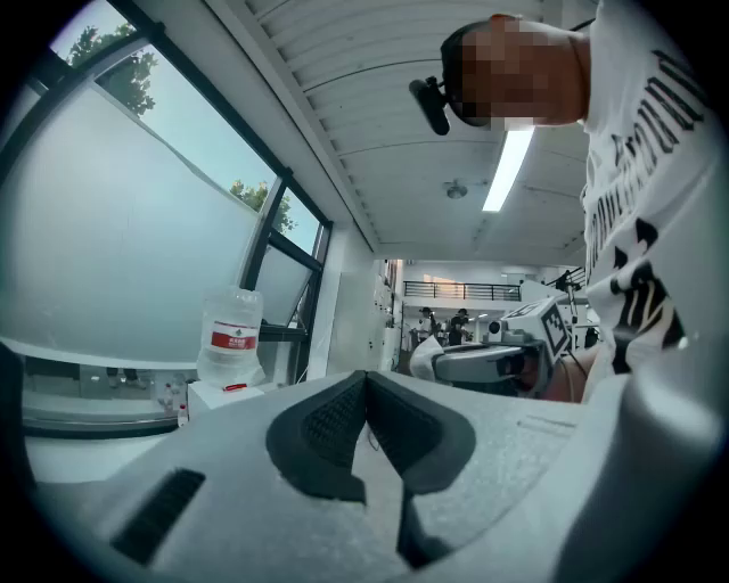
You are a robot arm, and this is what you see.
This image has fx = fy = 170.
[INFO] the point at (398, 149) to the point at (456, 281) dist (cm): 654
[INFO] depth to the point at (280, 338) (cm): 152
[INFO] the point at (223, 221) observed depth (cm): 98
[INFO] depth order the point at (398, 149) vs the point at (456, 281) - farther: point at (456, 281)
